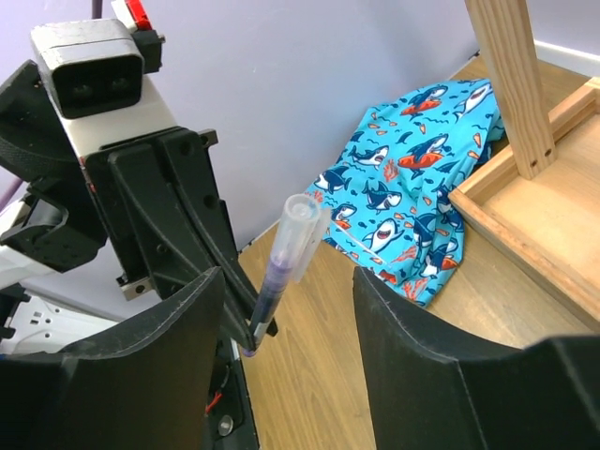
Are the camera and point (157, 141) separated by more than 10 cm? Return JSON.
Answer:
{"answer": true}
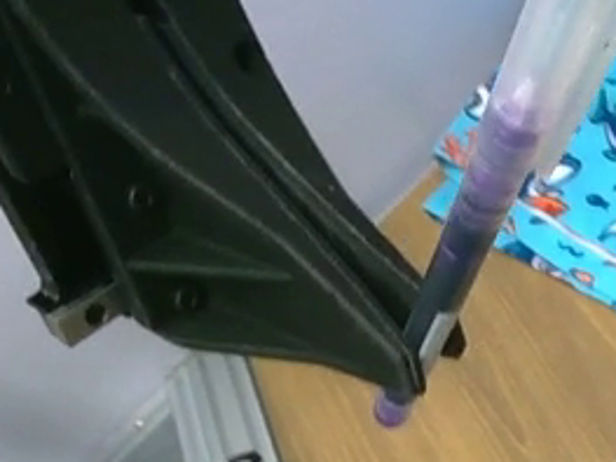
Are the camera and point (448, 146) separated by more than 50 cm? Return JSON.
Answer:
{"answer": true}
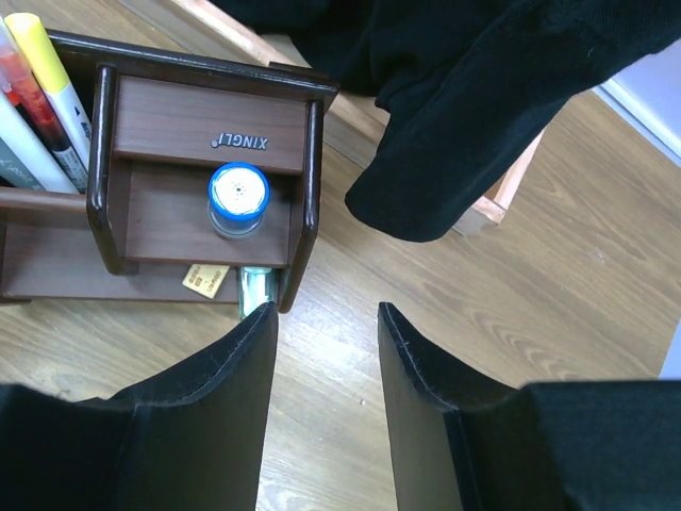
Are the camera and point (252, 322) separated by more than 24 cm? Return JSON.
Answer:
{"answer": false}
